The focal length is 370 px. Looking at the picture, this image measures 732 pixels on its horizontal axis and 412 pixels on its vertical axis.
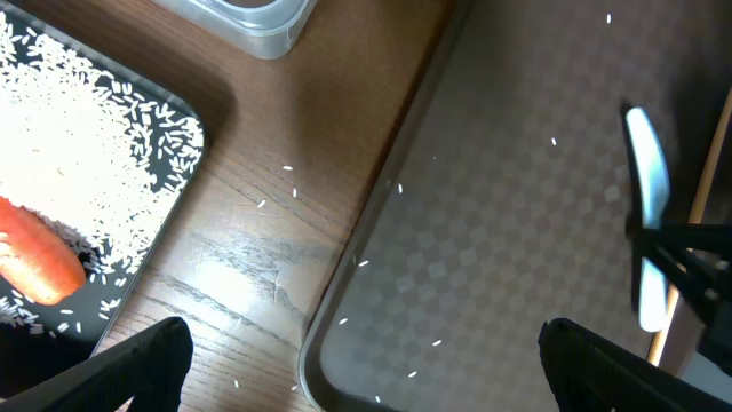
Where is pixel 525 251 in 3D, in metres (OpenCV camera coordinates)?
(0.117, 0.033, 0.276)

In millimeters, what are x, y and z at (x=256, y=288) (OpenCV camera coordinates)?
(-75, 55, 248)

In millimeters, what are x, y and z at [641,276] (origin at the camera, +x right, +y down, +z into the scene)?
(220, 56, 297)

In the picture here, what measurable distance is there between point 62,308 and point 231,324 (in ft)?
0.327

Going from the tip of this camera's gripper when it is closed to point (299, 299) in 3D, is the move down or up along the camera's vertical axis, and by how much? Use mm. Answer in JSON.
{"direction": "down", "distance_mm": 29}

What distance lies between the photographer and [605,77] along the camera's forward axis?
0.880 feet

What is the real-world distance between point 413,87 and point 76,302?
0.825 feet

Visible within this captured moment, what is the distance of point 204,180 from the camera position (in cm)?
23.3

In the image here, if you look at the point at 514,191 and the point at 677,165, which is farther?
the point at 677,165

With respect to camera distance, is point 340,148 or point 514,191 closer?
point 340,148

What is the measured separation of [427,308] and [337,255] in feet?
0.250

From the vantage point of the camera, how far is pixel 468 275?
27.1cm

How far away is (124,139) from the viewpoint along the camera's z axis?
0.219m

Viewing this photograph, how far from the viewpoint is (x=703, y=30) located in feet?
0.907

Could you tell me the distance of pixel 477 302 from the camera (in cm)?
27.5

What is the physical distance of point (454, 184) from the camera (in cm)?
26.0

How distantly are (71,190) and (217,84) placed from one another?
10.6cm

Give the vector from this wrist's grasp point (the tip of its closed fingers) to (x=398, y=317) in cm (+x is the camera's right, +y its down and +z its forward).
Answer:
(2.2, 4.5, 17.0)

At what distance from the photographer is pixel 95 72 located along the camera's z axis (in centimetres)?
21.2

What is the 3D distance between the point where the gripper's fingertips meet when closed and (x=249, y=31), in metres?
0.134

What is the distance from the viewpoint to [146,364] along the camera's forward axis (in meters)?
0.077

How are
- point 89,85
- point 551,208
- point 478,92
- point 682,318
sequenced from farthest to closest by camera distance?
point 682,318 > point 551,208 > point 478,92 > point 89,85

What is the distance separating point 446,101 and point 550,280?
0.158m

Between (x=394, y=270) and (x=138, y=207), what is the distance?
0.167 m

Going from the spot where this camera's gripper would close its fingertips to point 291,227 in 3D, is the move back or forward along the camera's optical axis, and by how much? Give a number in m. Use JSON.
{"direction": "forward", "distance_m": 0.151}

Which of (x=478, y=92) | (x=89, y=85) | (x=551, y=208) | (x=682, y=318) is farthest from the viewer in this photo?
(x=682, y=318)
